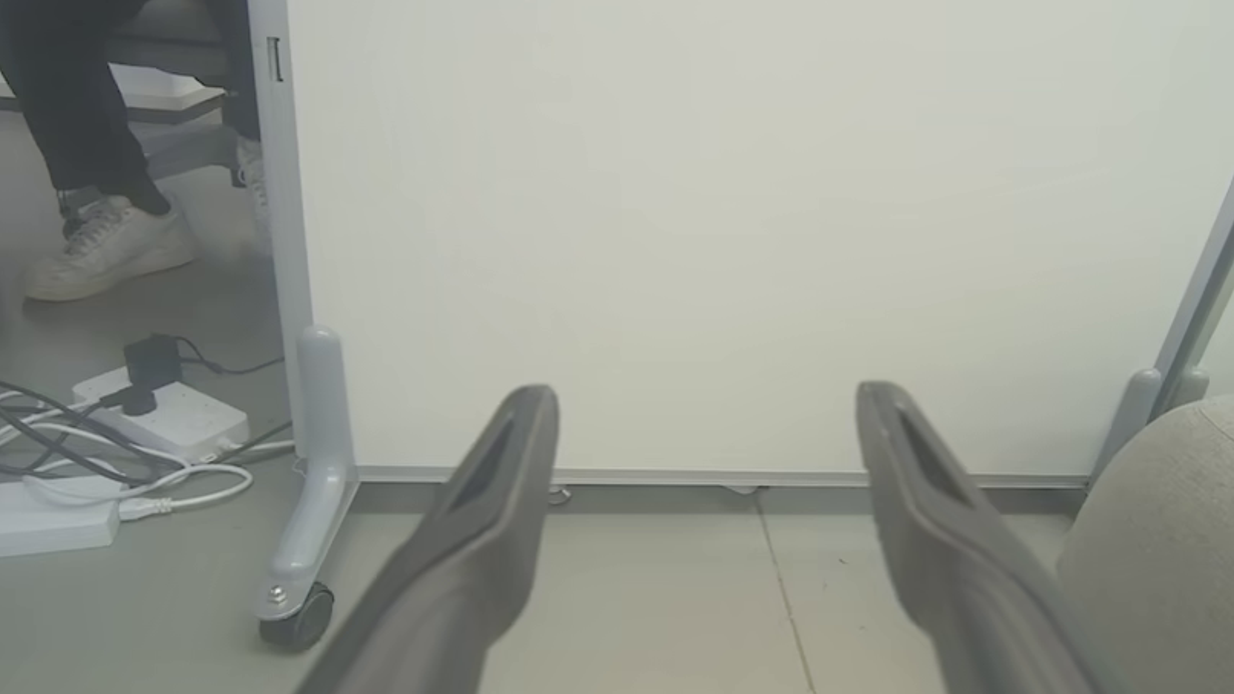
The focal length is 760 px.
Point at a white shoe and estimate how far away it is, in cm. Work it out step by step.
Position in the image: (130, 244)
Edges: (90, 206), (116, 283)
Size in the image = √((116 − 90)² + (283 − 206)²) = 81 px
Actual size ≈ 13.7 cm
Distance = focal length × actual size / size in the image = 760 × 13.7 / 81 = 128.5 cm
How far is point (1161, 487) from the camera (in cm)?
59.2
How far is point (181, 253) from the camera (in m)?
1.382
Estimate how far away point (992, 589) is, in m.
0.067
